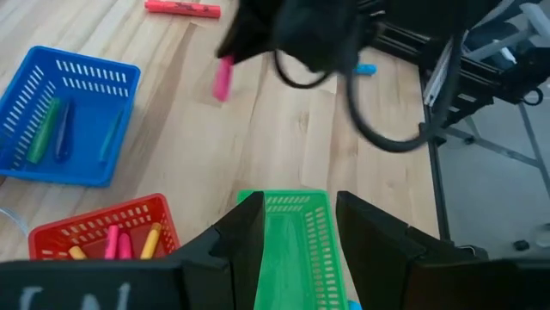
- Tell me if the red basket seen at (102, 237) is further right than the fingers.
- No.
- How distant is the blue basket seen at (64, 112) from the gripper fingertips? Reply in plain English.
- Measured at the fingertips, my distance to the blue basket seen at (64, 112) is 14.3 inches.
- tcp to the red basket seen at (102, 237) along the approach axis, how far
Reply in plain English.
- Only counting the approach direction, the red basket seen at (102, 237) is forward of the fingertip plane by 5.9 inches.
